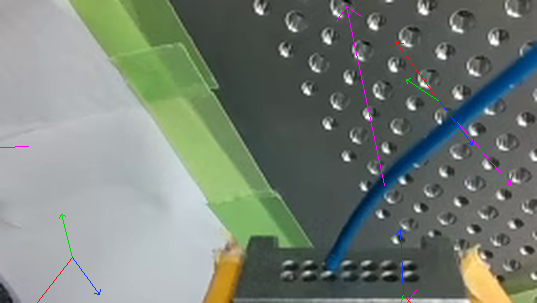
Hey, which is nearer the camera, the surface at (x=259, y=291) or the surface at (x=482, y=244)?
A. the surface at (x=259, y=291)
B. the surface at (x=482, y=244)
A. the surface at (x=259, y=291)
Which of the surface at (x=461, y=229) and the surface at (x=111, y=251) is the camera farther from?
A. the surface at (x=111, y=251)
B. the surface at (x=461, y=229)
A. the surface at (x=111, y=251)
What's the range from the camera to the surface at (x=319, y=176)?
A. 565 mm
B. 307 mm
B. 307 mm
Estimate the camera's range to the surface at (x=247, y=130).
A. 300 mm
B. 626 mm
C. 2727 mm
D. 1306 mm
A. 300 mm
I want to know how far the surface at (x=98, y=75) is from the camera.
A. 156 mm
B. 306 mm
B. 306 mm
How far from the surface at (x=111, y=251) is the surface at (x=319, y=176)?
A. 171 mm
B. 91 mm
A. 171 mm
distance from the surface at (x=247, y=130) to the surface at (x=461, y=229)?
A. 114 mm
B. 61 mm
A. 114 mm
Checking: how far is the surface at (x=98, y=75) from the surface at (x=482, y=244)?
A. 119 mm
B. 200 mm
B. 200 mm
